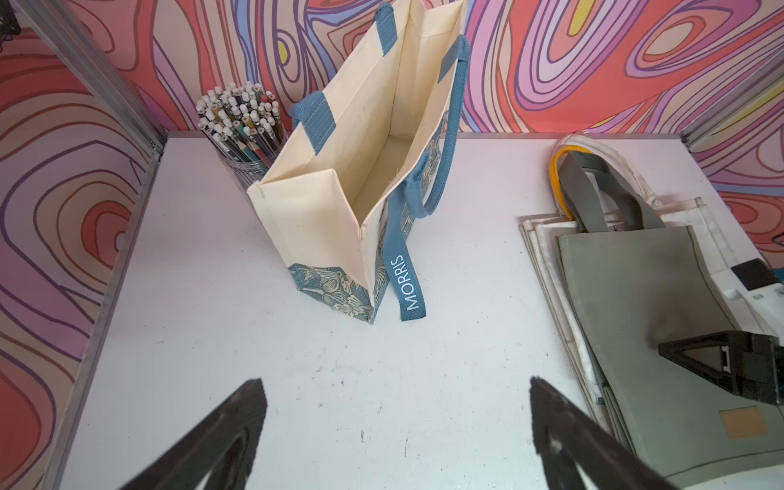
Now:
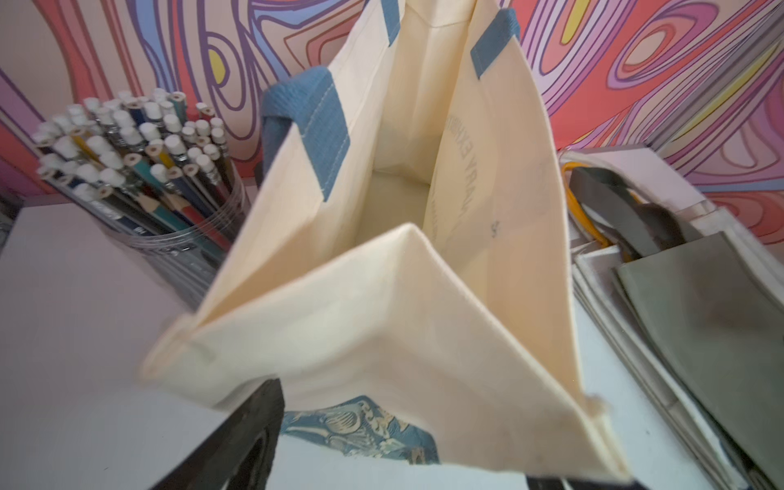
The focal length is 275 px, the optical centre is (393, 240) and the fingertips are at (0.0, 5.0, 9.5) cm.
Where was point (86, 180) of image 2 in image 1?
[217, 131]
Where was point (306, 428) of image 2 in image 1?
[312, 289]
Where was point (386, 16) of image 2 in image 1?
[381, 36]
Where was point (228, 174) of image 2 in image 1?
[280, 133]
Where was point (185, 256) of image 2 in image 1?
[255, 175]
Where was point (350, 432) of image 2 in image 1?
[334, 291]
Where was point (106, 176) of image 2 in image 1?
[225, 130]
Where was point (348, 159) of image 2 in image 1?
[336, 135]
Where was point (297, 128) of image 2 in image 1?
[301, 123]
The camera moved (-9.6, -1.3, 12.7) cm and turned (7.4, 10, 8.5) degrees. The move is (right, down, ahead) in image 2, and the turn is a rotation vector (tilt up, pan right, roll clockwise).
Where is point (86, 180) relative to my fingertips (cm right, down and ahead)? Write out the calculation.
In image 1: (217, 131)
Lens distortion: small
Corrected for the turn = (217, 131) rotated by (-7.4, -10, -8.5) degrees = (135, 191)
Parallax in x = 135 - 86 = 49 px
Pixels from centre = 135 - 393 = -258 px
Depth = (focal length * move right - pixels from centre * move ahead) / parallax = (275 * (-9.6) - (-258) * 12.7) / 49 = (-2640 - (-3276.6)) / 49 = 636.6 / 49 = 13.0 cm
Right of the camera ~ -14.6 cm
Down from the camera ~ -2.7 cm
Offset = (right, down, depth) - fingertips = (-14.6, -2.7, 13.0) - (0.0, 5.0, 9.5) = (-14.6, -7.7, 3.5) cm
Between the fingers? no
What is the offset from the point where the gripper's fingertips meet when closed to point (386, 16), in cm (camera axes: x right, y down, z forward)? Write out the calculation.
In image 1: (381, 36)
Lens distortion: small
Corrected for the turn = (381, 36) rotated by (-7.4, -10, -8.5) degrees = (309, 88)
Parallax in x = 309 - 386 = -77 px
Pixels from centre = 309 - 393 = -84 px
Depth = (focal length * move right - pixels from centre * move ahead) / parallax = (275 * (-9.6) - (-84) * 12.7) / (-77) = (-2640 - (-1066.8)) / (-77) = -1573.2 / (-77) = 20.4 cm
Right of the camera ~ -0.6 cm
Down from the camera ~ -15.7 cm
Offset = (right, down, depth) - fingertips = (-0.6, -15.7, 20.4) - (0.0, 5.0, 9.5) = (-0.6, -20.7, 10.9) cm
Between the fingers? no
